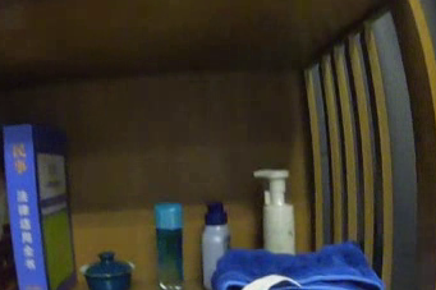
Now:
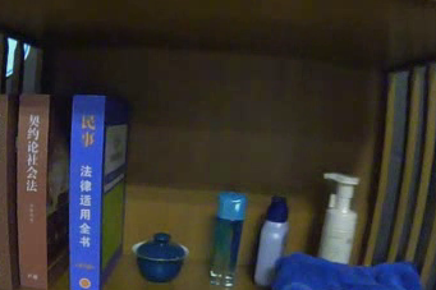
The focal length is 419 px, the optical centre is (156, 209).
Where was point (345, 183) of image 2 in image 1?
[275, 177]
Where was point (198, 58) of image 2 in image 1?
[121, 84]
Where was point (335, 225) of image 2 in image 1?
[274, 220]
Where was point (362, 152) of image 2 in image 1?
[293, 151]
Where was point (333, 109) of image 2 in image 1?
[256, 114]
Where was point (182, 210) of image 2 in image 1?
[126, 230]
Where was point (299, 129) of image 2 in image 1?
[227, 138]
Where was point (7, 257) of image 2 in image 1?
out of view
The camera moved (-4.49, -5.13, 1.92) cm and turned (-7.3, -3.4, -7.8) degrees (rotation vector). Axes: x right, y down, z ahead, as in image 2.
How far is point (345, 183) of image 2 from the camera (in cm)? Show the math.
In image 1: (275, 177)
Lens distortion: too large to triangulate
Depth ≈ 49.9 cm
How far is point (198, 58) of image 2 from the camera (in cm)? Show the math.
In image 1: (121, 84)
Lens distortion: too large to triangulate
Depth ≈ 58.9 cm
